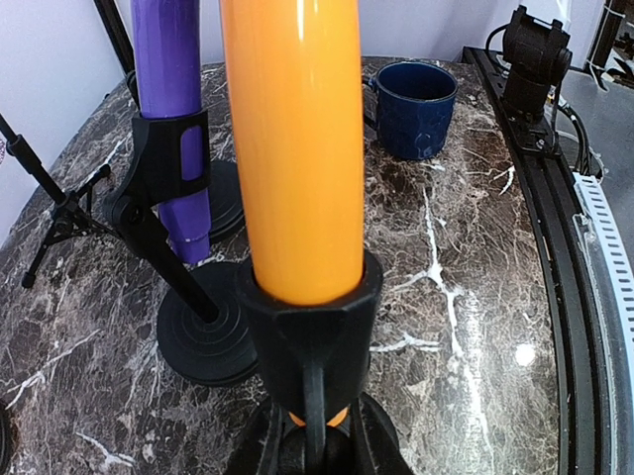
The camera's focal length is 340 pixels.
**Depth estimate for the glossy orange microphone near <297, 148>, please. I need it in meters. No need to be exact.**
It's 0.07 meters away.

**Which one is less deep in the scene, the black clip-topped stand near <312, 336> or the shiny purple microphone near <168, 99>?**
Going with the black clip-topped stand.

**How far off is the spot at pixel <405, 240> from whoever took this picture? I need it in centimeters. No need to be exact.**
I'd estimate 31 centimeters.

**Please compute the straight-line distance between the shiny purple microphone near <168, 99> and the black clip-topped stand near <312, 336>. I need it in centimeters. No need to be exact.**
The distance is about 13 centimeters.

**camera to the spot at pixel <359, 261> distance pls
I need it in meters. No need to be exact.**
It's about 0.09 meters away.

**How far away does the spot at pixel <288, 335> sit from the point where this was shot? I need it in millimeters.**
Maybe 84 millimeters.

